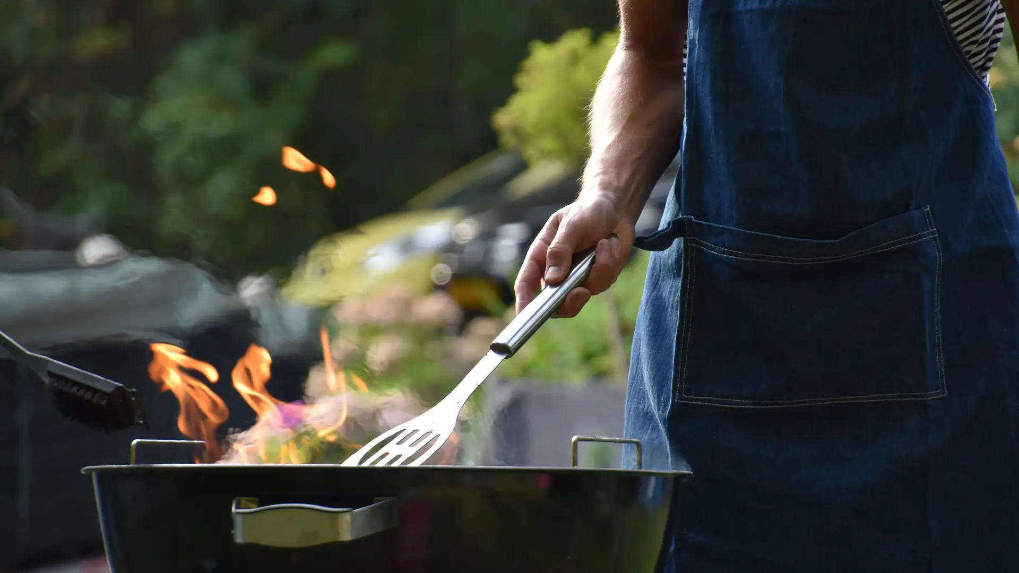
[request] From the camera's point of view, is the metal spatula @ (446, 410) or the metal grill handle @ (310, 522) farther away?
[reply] the metal spatula
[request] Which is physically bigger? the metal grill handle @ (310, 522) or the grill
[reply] the grill
